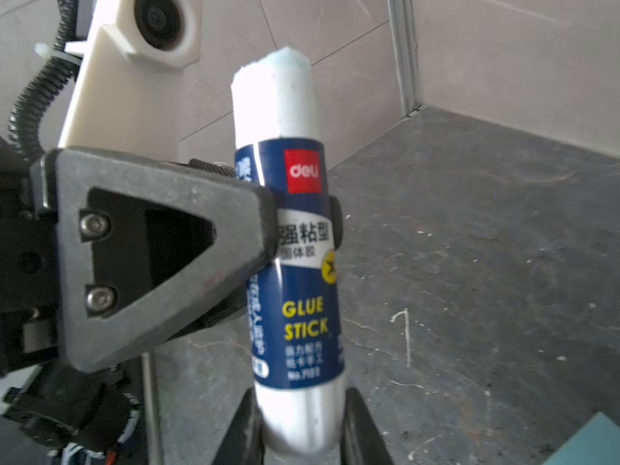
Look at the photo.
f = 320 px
<question>Determine the lateral and vertical displacement of the end effector required to align it with the blue-and-white glue stick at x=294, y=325 in the gripper frame.</question>
<answer>left: 0.1 in; up: 1.2 in</answer>
